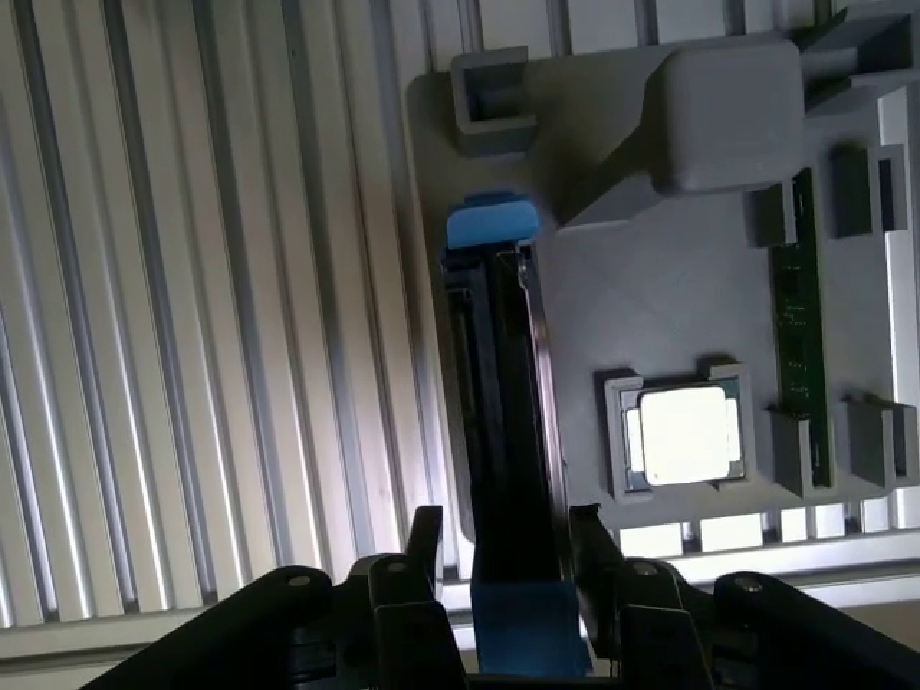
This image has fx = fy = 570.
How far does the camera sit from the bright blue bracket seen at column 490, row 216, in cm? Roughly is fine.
11

